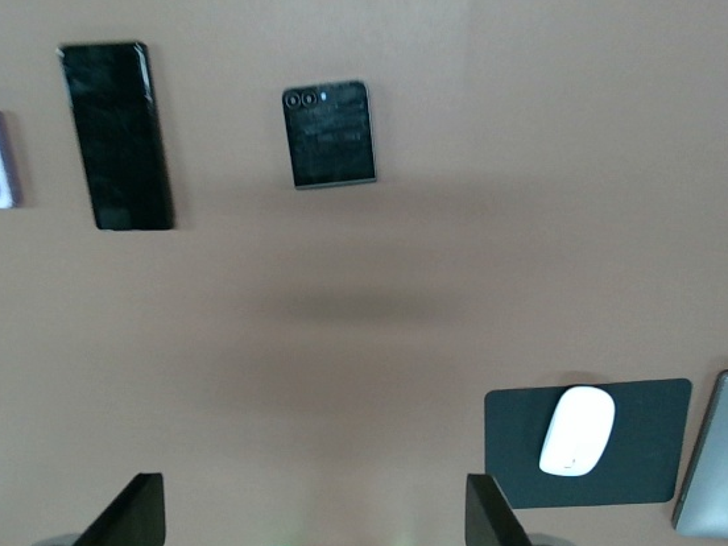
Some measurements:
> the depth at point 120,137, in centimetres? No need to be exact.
Approximately 43 cm
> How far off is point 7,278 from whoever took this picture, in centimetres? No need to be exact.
Approximately 49 cm
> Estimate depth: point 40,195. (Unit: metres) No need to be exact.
Approximately 0.46 m
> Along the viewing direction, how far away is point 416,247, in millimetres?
Approximately 471 mm
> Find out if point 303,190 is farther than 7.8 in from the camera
Yep
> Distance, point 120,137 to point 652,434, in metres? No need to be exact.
Approximately 0.59 m
